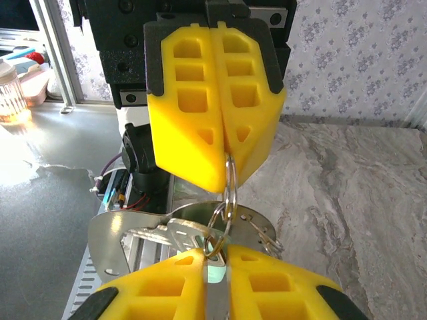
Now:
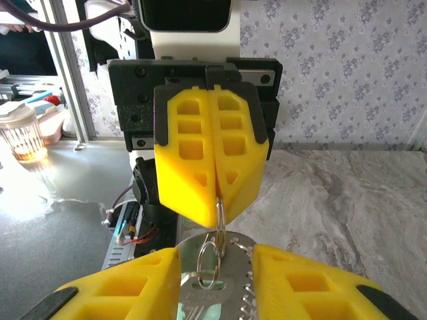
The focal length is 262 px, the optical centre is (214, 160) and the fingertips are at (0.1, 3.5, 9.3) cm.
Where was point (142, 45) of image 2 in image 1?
out of view
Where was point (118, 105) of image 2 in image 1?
[101, 50]
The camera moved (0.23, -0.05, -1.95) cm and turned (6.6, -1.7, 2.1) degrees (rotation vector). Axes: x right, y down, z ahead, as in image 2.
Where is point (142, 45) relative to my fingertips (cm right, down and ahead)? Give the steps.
Match in image 1: out of view, so can't triangulate
Estimated depth: about 25.3 cm
Right of the camera = (x - centre x) * depth / focal length = (142 - 214) * 25.3 / 262 = -7.0 cm
Down from the camera = (y - centre y) * depth / focal length = (45 - 160) * 25.3 / 262 = -11.1 cm
Offset = (right, down, depth) - fingertips = (-7.0, -11.1, 25.3) - (0.1, 3.5, 9.3) = (-7.1, -14.6, 16.0) cm
Would closing now pinch that exact spot? no
